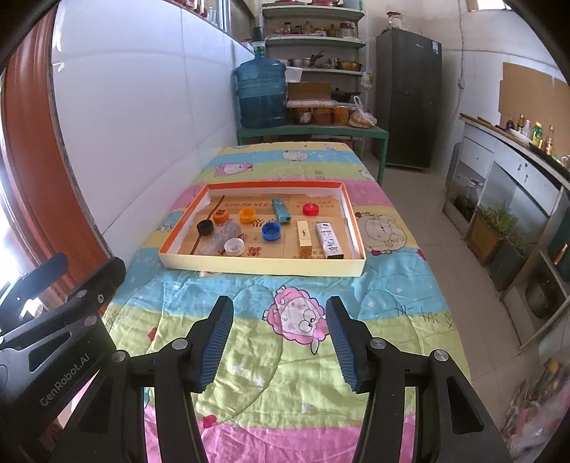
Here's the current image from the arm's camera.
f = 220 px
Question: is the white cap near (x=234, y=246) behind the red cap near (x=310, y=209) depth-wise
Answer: No.

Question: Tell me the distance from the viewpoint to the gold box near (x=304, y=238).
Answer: 32.4 centimeters.

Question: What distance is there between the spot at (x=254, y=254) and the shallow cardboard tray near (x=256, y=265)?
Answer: 4.6 centimeters.

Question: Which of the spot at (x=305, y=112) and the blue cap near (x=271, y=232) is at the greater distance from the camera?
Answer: The spot at (x=305, y=112).

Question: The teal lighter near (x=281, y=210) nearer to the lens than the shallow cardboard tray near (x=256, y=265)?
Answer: No.

